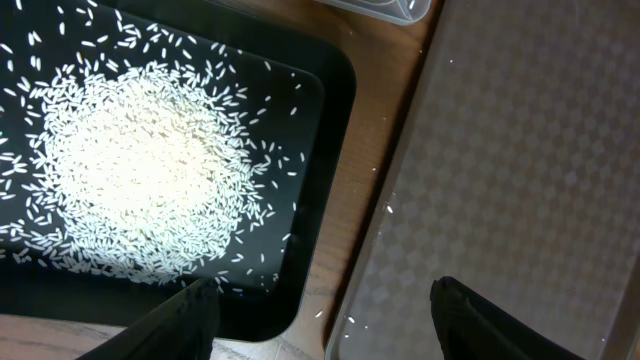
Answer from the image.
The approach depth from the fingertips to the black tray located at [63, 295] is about 0.074 meters.
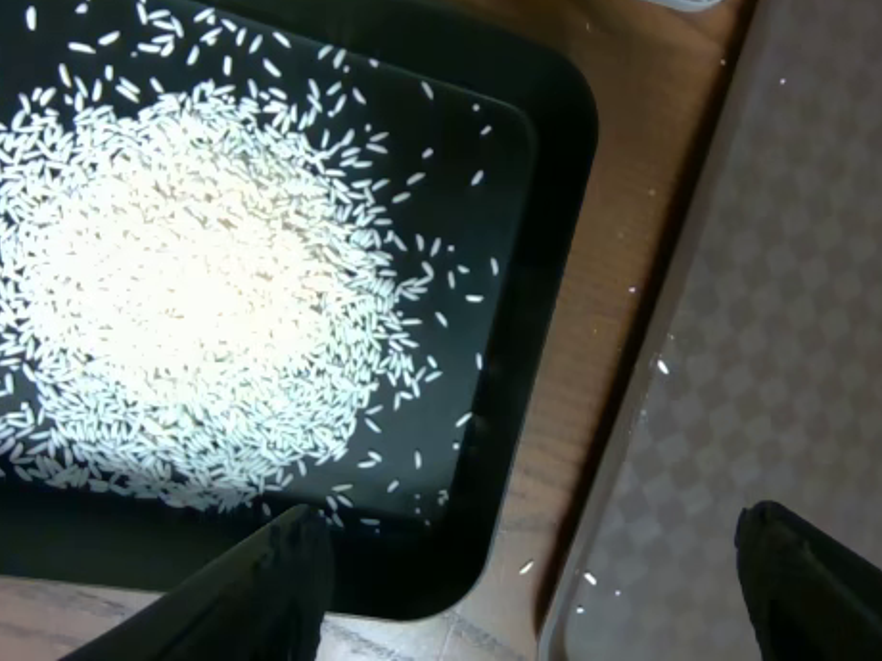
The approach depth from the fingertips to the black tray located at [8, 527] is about 0.074 meters.
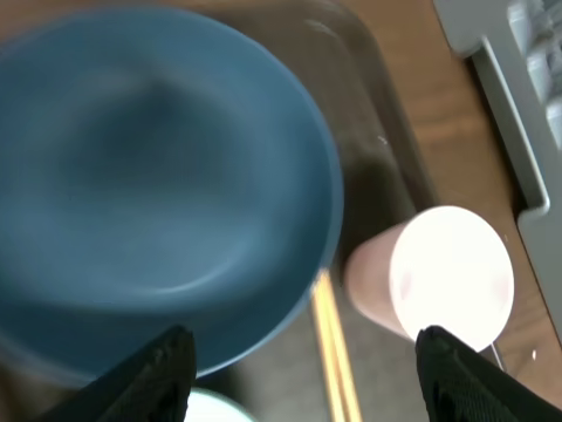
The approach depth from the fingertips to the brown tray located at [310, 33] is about 0.256 meters.
